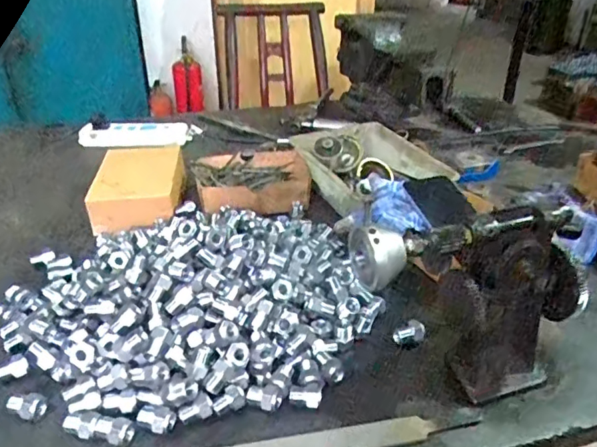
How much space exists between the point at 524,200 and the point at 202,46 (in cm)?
192.5

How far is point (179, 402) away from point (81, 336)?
128 mm

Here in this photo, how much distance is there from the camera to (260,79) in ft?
6.529

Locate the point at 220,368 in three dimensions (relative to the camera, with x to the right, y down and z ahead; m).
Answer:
(-0.070, 0.131, 0.482)

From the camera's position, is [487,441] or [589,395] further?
[589,395]

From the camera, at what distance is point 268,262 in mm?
581

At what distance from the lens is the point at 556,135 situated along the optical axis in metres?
1.090

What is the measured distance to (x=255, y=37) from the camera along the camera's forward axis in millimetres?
1927

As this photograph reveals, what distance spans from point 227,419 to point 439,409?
0.190m

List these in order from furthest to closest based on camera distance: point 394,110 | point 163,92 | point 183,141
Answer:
point 163,92
point 394,110
point 183,141

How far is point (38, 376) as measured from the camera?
0.515m

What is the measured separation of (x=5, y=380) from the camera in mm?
510

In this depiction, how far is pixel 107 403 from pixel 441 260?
32.0cm

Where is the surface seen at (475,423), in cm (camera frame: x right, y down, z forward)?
(15.7, 17.8, 47.4)

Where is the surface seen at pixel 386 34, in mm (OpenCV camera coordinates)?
(200, -427, 1204)

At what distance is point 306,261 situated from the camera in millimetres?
620

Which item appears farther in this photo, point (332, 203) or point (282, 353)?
point (332, 203)

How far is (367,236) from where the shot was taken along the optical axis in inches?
15.78

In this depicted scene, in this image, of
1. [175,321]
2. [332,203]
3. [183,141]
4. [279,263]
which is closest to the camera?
[175,321]

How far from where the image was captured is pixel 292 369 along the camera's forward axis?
50.3cm

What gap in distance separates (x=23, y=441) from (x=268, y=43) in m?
1.709

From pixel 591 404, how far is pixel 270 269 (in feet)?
1.104

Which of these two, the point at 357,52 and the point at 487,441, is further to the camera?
the point at 357,52
